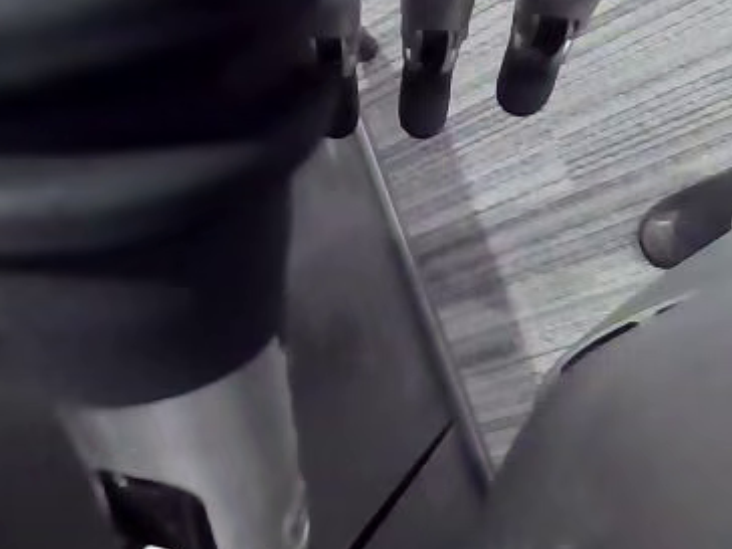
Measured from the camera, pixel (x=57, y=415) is 14.9 centimetres away.
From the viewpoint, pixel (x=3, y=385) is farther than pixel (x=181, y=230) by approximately 8.4 centimetres.
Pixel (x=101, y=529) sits 14.9 centimetres from the camera.
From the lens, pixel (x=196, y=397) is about 6.5 centimetres away.
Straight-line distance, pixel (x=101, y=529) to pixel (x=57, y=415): 3.1 centimetres.
